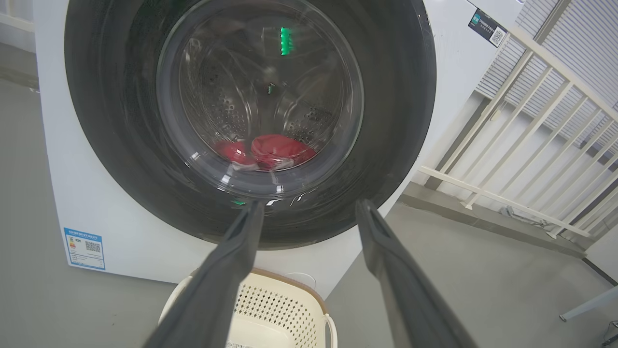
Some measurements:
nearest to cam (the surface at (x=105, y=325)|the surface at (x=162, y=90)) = the surface at (x=162, y=90)
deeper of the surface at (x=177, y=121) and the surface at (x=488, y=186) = the surface at (x=488, y=186)
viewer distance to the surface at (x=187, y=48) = 0.322m
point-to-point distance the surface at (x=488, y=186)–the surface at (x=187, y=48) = 1.925m
